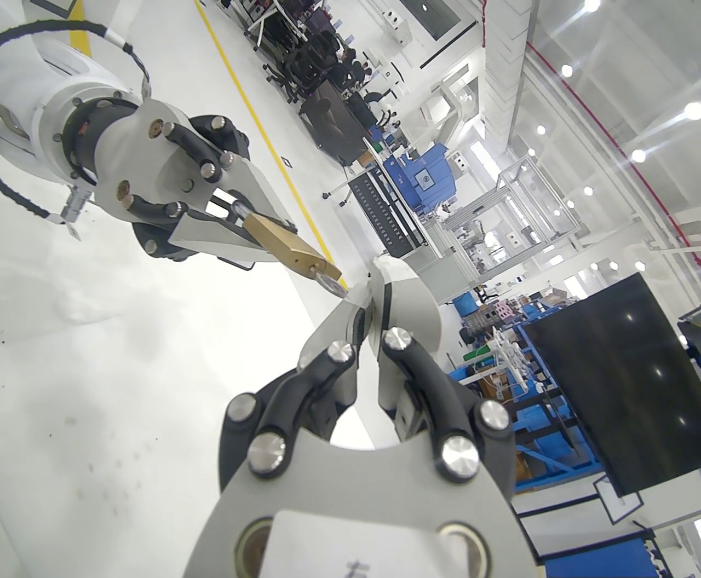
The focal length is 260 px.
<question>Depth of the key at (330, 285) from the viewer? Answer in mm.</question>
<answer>119 mm.</answer>
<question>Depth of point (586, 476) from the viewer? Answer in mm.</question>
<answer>2345 mm.</answer>
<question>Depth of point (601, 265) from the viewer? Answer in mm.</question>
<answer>5035 mm.</answer>
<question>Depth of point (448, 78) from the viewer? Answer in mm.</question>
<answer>5661 mm.</answer>
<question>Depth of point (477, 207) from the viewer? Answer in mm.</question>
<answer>3059 mm.</answer>
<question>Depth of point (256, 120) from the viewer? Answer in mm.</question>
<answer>2852 mm.</answer>
